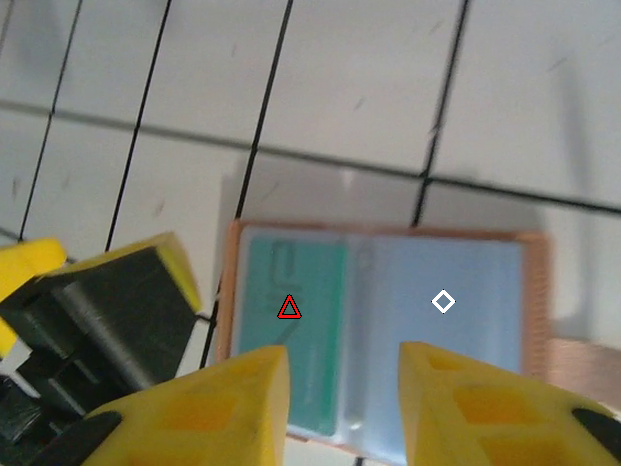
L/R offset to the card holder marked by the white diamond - right: 5cm
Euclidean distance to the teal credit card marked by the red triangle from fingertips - 12cm
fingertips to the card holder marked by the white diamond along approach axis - 8cm
